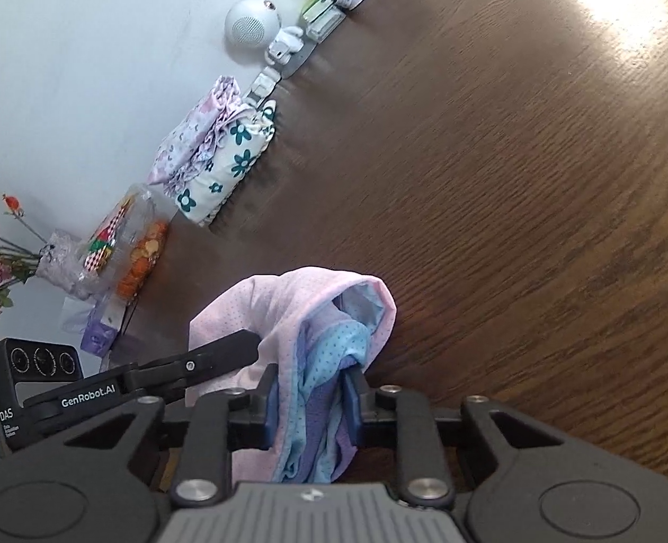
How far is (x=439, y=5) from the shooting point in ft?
0.87

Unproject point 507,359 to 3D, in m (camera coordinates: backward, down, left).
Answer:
(-0.119, 0.029, -0.057)

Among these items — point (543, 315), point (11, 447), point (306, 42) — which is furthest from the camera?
point (306, 42)

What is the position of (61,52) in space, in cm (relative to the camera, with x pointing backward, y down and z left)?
(-49.3, -39.2, 47.2)

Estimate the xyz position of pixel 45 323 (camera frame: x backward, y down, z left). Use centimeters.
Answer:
(-105.7, 17.1, 96.1)

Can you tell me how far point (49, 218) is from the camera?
765mm

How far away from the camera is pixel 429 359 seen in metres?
0.14

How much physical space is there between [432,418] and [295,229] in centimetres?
21.6

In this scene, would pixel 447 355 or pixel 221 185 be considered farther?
pixel 221 185

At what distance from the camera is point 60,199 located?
0.73 meters

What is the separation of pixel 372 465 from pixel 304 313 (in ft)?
0.20

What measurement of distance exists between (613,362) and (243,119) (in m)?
0.41

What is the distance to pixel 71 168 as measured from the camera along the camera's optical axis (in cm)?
67.9

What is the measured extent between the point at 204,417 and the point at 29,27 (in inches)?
30.45

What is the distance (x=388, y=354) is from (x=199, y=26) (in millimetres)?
601

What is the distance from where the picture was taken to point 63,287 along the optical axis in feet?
2.51

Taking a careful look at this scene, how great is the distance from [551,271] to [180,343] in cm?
36.2

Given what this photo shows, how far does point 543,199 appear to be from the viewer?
0.13m

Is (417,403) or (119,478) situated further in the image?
(417,403)

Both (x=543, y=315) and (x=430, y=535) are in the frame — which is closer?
(x=430, y=535)

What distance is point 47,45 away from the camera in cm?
47.6

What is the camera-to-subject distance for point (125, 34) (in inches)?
19.67

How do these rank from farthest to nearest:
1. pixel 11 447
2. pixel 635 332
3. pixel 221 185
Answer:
pixel 221 185, pixel 11 447, pixel 635 332
